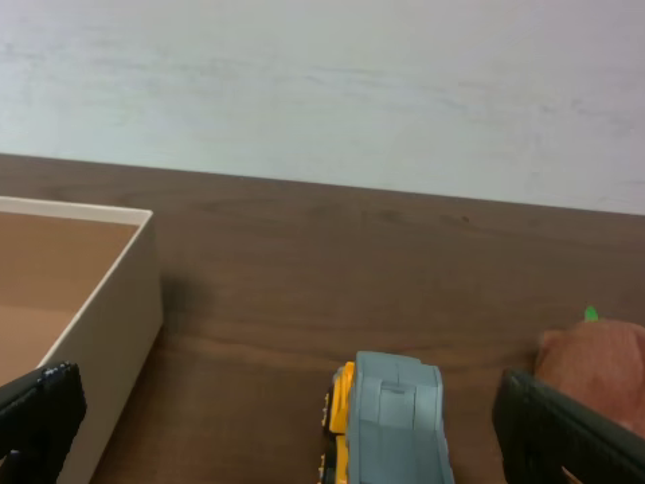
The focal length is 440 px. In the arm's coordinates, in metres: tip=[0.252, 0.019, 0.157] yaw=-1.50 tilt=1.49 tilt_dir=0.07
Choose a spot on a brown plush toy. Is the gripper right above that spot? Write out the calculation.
Brown plush toy: pixel (612, 385)
Spot straight below the gripper: below the image
Error right in the image ~ 0.173 m
Error up in the image ~ 0.095 m
Image right, in the arm's axes = (cos(yaw), sin(yaw)) = (cos(-1.50), sin(-1.50)) = (0.071, -0.997)
Image up, in the arm's axes = (-sin(yaw), cos(yaw)) = (0.997, 0.071)
Move = error right * image right + error up * image up = 0.173 * (0.071, -0.997) + 0.095 * (0.997, 0.071) = (0.107, -0.166) m
New position = tip + move = (0.252, 0.019) + (0.107, -0.166) = (0.359, -0.147) m
Distance to move = sqrt(0.107**2 + (-0.166)**2) = 0.197 m
Lined up (within 0.02 m)? 0.197 >= 0.02, so no
